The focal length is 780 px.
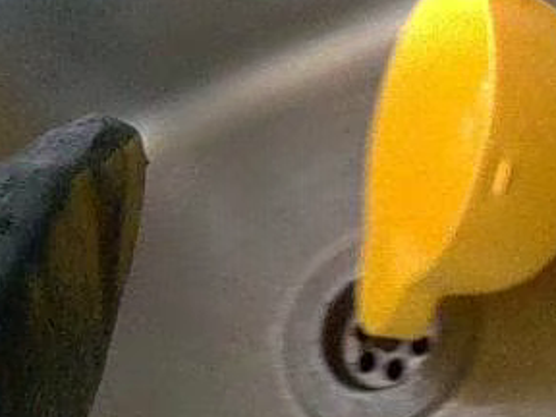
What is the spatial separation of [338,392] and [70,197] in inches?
9.49

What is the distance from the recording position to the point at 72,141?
0.291 ft

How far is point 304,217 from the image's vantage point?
0.350 metres

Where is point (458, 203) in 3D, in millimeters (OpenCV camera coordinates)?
(50, -2, 213)

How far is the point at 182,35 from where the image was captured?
366 mm

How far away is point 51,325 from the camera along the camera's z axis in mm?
73

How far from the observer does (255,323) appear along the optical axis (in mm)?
340

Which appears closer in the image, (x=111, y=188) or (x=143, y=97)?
(x=111, y=188)

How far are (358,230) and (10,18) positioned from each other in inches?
7.43

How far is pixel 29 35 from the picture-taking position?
367 millimetres

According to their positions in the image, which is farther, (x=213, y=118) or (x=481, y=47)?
(x=213, y=118)

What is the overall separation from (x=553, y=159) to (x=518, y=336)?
88mm

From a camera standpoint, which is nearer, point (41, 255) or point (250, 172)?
point (41, 255)

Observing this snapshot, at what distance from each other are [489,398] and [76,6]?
0.246m

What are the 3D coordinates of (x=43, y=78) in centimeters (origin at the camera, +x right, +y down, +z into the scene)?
(-11.5, -6.5, 38.2)

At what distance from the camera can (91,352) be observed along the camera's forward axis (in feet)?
0.279

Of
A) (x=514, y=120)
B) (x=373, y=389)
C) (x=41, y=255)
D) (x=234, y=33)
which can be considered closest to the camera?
(x=41, y=255)

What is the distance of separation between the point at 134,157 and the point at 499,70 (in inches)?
5.15

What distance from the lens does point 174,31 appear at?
36.5 centimetres

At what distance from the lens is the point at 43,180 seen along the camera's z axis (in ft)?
0.252

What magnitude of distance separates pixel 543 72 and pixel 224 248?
19.6 centimetres

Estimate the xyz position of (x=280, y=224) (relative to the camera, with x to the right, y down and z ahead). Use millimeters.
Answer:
(2, 6, 356)

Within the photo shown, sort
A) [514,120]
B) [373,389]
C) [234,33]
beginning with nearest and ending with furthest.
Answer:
[514,120] → [373,389] → [234,33]
